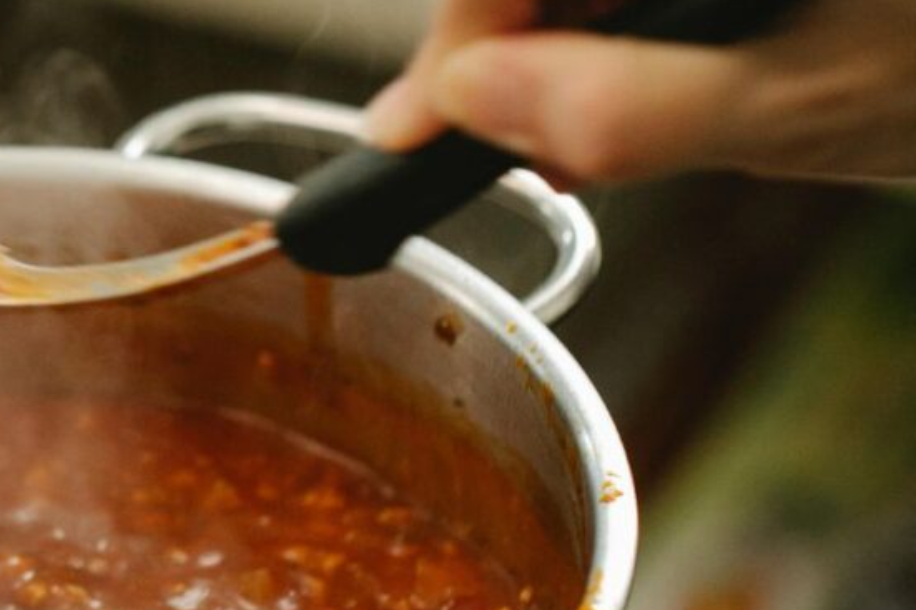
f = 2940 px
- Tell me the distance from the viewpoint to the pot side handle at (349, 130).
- 610 millimeters.
